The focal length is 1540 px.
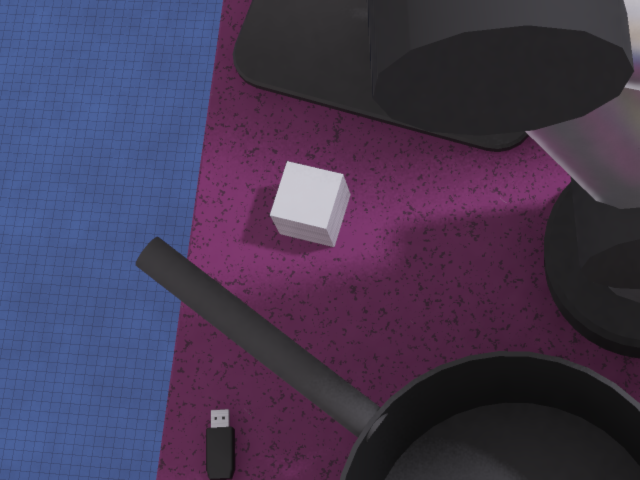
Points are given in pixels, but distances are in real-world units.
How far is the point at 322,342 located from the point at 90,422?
767 mm

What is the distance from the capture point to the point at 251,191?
106.4cm

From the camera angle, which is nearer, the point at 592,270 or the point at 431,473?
the point at 592,270

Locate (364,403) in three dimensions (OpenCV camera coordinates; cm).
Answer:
(2.6, 9.4, 88.8)

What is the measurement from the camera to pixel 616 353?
3.241ft

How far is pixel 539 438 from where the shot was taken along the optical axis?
3.208 ft

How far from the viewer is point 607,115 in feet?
2.244

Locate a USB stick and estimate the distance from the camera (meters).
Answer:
[220,446], 1.002 meters

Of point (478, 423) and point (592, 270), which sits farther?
point (478, 423)

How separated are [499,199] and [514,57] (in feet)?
1.520

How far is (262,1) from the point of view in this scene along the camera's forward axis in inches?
43.25

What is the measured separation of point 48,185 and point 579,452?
100.8cm

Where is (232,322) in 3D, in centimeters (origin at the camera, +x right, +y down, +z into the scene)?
(-5.1, 4.8, 89.7)

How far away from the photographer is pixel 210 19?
1.870 m

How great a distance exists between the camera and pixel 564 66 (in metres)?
0.587

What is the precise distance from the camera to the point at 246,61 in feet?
3.561

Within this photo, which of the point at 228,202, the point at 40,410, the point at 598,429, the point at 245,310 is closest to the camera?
the point at 245,310

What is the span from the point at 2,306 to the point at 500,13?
1.319m
